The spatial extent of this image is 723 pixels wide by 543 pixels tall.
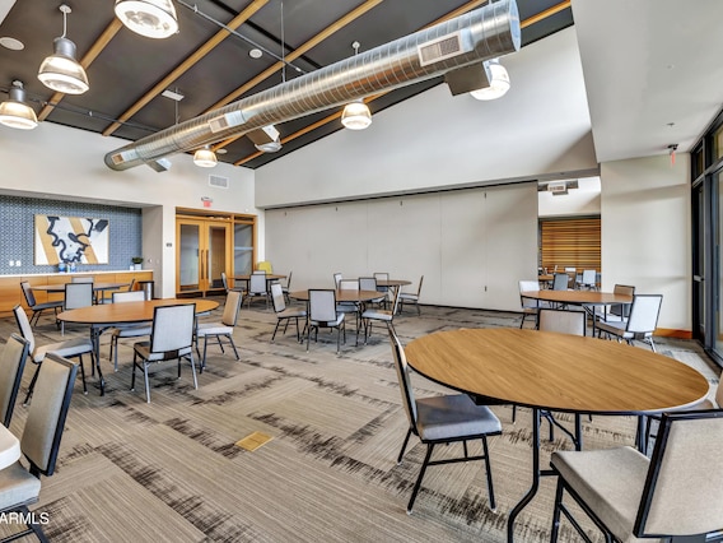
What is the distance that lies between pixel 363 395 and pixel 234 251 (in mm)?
9245

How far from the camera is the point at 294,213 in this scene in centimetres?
1161

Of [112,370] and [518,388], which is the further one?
[112,370]

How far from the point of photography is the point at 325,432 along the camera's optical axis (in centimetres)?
286

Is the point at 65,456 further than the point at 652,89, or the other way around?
the point at 652,89

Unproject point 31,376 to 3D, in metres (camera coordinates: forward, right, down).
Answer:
(4.13, -3.65, 1.16)

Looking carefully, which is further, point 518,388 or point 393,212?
point 393,212

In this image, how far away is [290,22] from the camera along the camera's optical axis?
5317mm

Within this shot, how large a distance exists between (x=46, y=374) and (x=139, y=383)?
2.70 metres

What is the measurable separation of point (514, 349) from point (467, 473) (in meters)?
0.84

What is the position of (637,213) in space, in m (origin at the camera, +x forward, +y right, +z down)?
(5.98, 4.52, -0.95)

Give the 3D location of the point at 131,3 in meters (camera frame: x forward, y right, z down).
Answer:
(2.69, -1.66, -1.93)

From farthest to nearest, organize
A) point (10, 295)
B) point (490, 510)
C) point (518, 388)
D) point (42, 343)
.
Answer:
1. point (10, 295)
2. point (42, 343)
3. point (490, 510)
4. point (518, 388)

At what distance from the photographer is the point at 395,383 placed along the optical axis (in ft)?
12.9

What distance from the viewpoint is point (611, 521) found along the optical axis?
1.22 metres

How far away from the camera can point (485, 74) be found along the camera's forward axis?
4009 millimetres

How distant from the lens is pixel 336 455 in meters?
2.53

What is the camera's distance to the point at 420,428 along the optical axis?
185cm

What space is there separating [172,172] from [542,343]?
10038 millimetres

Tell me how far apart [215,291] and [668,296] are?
1085 cm

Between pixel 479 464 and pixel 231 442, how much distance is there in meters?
1.75

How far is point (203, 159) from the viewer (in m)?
7.27

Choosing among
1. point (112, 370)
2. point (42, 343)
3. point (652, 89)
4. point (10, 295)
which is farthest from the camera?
point (10, 295)
